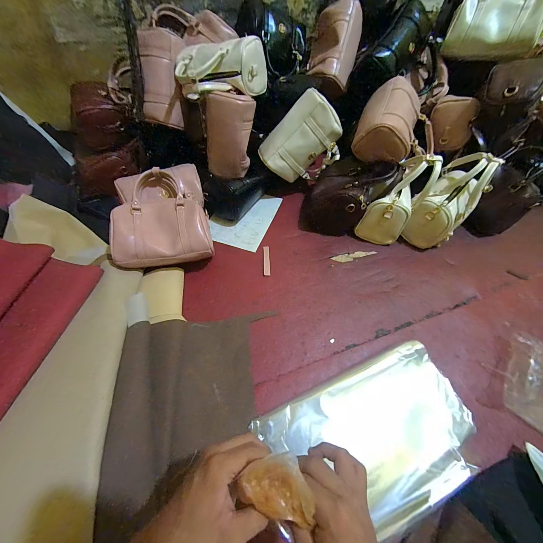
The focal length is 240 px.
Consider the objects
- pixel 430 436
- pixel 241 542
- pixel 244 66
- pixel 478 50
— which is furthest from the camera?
pixel 478 50

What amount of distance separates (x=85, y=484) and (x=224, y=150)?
29.13 inches

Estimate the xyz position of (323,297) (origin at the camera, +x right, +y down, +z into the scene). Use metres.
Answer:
(0.132, 0.066, 0.609)

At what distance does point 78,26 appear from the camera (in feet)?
2.382

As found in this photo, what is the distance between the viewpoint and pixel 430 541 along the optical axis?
1.255 ft

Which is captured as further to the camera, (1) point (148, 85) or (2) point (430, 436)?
(1) point (148, 85)

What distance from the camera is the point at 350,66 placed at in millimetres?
829

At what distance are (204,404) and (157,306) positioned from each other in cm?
23.0

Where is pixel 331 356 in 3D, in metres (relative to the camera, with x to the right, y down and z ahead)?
(0.132, 0.188, 0.533)

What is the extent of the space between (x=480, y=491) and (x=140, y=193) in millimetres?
939

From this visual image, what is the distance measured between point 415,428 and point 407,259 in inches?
17.35

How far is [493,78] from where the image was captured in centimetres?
65.6

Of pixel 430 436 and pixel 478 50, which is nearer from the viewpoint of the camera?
pixel 430 436

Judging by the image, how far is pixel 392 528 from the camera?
0.384 meters

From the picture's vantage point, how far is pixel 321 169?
2.526 feet

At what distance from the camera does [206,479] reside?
22.4 centimetres

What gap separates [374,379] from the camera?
1.569 feet

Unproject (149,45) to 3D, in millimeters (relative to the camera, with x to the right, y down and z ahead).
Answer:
(-324, -601, 640)

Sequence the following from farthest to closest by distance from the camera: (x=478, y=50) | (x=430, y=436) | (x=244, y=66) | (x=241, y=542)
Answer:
(x=478, y=50) > (x=244, y=66) > (x=430, y=436) > (x=241, y=542)

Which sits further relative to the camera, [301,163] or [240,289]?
[301,163]

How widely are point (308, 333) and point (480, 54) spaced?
989mm

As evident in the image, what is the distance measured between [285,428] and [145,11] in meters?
1.191

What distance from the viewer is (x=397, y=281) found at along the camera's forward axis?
0.655 metres
